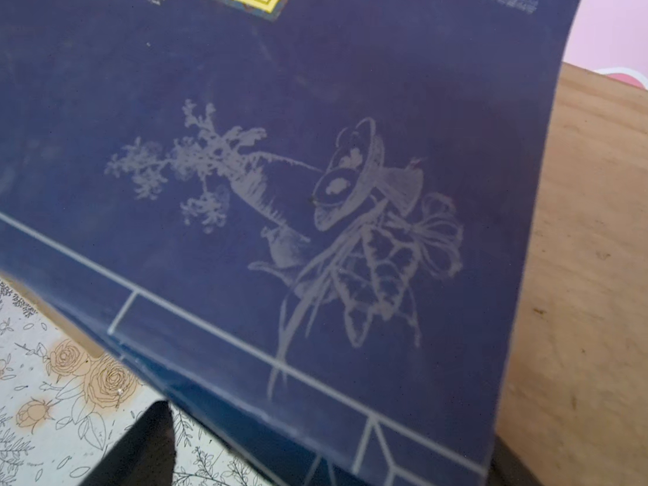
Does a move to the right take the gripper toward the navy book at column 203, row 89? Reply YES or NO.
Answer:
NO
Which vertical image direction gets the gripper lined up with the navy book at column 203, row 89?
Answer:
up
